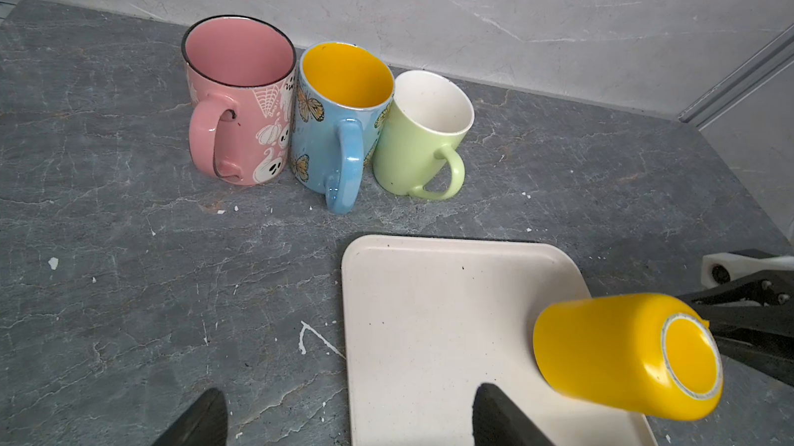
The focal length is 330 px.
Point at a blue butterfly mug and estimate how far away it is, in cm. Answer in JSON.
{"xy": [347, 82], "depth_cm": 32.8}
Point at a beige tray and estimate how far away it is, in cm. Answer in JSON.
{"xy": [446, 302], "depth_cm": 32.3}
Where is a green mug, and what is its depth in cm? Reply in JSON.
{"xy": [429, 99], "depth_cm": 35.0}
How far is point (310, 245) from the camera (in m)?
0.32
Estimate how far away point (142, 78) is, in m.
0.38
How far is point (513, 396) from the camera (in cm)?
29.2
